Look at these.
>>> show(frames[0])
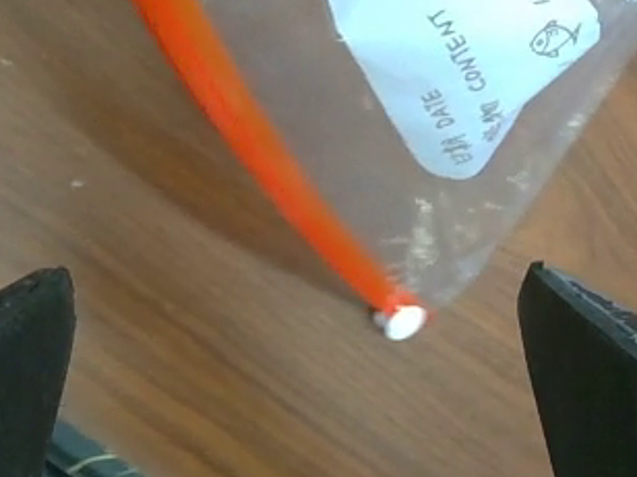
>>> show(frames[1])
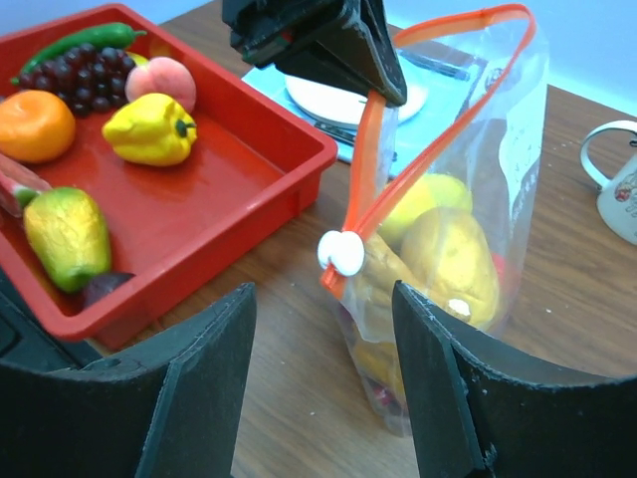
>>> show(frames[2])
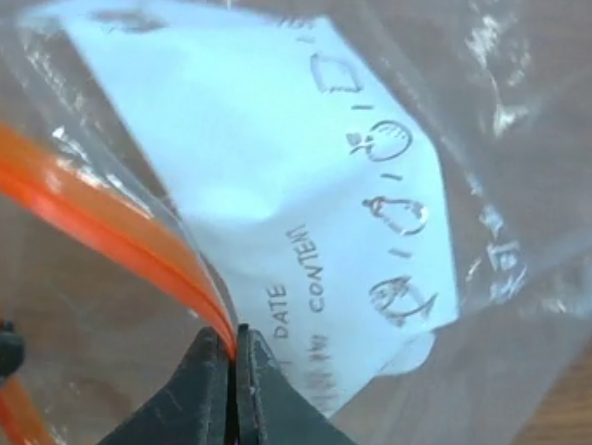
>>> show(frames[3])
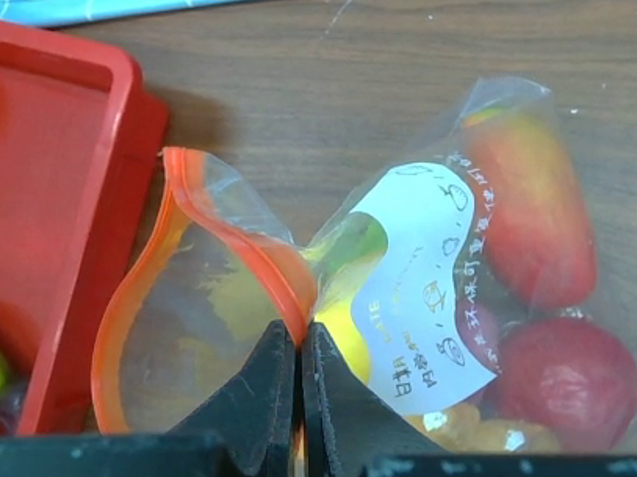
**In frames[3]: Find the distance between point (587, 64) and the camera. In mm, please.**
Roughly 367 millimetres.

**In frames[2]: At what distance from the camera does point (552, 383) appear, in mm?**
Roughly 326 millimetres.

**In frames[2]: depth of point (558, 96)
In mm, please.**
Roughly 331 millimetres.

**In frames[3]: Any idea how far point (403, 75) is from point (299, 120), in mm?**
Roughly 73 millimetres.

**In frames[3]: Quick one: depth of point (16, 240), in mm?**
Roughly 470 millimetres.

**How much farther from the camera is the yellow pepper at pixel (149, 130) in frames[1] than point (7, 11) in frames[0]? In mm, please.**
136 millimetres.

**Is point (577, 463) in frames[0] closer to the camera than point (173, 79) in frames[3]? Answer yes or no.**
Yes.

